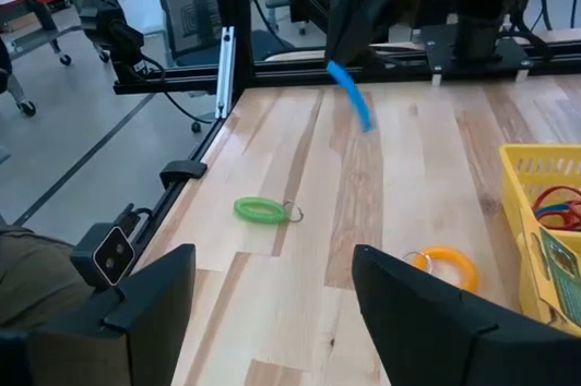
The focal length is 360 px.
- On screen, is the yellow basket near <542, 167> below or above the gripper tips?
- Above.
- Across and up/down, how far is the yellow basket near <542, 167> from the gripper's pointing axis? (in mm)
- Right 254 millimeters; down 28 millimeters.
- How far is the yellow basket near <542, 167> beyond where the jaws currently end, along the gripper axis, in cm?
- About 20.3 centimeters.
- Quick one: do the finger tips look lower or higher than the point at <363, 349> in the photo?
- Higher.
